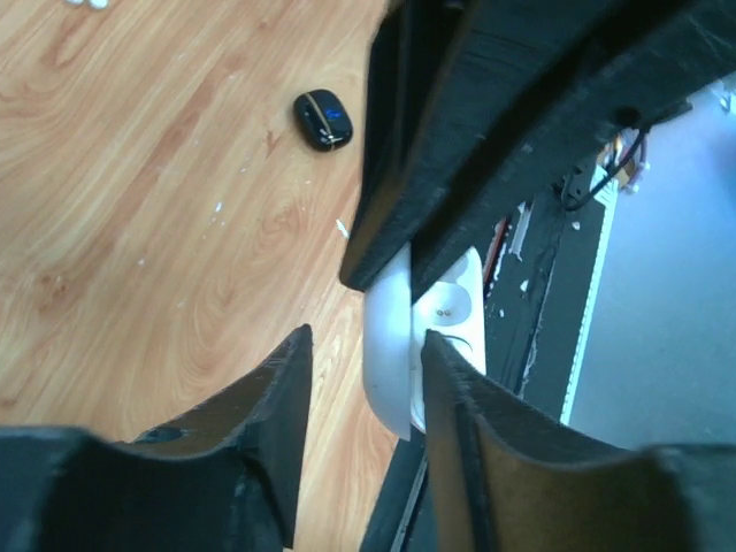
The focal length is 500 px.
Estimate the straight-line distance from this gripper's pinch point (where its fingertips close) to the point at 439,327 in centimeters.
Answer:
2.4

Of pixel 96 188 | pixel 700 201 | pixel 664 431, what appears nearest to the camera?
pixel 96 188

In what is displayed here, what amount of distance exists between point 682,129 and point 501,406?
766 mm

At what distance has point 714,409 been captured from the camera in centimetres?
58.1

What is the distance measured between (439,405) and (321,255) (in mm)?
311

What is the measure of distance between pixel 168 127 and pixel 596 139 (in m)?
0.349

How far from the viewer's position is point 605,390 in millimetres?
510

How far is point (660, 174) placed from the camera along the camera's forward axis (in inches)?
25.29

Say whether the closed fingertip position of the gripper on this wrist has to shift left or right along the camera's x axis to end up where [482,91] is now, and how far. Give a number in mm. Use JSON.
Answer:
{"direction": "right", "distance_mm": 24}

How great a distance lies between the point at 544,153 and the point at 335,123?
0.329m

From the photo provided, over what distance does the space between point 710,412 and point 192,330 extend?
1.921ft

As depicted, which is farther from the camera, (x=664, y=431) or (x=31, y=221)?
(x=664, y=431)

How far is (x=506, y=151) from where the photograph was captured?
11.4cm

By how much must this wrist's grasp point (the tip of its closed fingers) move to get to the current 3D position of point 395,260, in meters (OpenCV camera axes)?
(0.008, -0.023, -0.008)

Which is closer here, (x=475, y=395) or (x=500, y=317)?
(x=475, y=395)

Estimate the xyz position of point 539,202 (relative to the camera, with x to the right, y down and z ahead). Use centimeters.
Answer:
(18.5, -7.9, 53.4)

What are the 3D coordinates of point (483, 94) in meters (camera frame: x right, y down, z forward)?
(0.024, -0.037, 0.102)

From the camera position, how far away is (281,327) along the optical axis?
38.4cm

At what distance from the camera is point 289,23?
1.479ft

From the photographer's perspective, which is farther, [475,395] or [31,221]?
[31,221]

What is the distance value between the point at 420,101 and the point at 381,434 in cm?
31.9

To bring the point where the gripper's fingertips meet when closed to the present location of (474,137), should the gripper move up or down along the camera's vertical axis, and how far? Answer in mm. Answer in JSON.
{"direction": "up", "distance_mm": 50}

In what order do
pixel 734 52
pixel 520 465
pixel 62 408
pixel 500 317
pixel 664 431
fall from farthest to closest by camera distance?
pixel 664 431
pixel 500 317
pixel 62 408
pixel 734 52
pixel 520 465

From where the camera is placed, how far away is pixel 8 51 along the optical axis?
345mm

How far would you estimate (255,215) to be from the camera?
39.6cm

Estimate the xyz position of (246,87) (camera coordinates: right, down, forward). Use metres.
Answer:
(-0.101, -0.157, 0.417)

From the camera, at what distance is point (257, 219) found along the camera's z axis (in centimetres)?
39.5
